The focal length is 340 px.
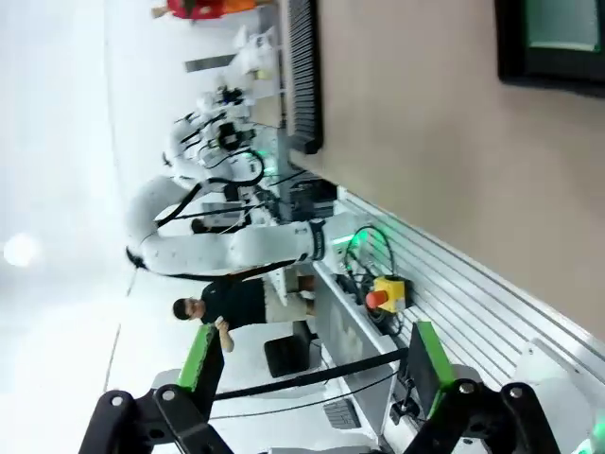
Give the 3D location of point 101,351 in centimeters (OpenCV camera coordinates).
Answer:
(-227.4, 131.7, 320.5)

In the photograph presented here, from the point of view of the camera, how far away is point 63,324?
3.55m

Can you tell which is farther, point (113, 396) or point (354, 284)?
point (354, 284)

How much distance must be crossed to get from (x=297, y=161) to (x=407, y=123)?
24.31 inches

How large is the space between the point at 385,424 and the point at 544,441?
999 mm

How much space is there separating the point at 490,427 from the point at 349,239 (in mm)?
933

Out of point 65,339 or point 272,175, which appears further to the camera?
point 65,339

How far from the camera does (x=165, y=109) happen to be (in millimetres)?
4375

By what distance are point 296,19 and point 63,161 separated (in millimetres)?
4850

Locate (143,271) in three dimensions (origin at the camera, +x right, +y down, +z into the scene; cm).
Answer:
(-251.6, 59.0, 491.6)

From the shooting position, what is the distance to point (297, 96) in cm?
87.8

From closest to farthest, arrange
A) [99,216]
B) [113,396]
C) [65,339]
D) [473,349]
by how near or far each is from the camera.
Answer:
[113,396] → [473,349] → [65,339] → [99,216]

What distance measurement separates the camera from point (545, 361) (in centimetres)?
39.5

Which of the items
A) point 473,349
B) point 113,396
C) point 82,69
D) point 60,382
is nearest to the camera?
point 113,396

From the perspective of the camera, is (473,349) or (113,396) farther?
(473,349)

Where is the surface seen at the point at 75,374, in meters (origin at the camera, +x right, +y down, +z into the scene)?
(-2.429, 1.485, 2.823)

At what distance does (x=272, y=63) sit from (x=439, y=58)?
1604 mm

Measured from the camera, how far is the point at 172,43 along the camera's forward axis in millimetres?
3987

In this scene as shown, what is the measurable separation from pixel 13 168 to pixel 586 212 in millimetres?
5910

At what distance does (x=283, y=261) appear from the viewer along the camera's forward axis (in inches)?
39.76

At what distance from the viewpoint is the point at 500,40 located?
0.24 meters

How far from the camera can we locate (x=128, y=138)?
4332 mm

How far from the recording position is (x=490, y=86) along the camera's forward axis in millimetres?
310
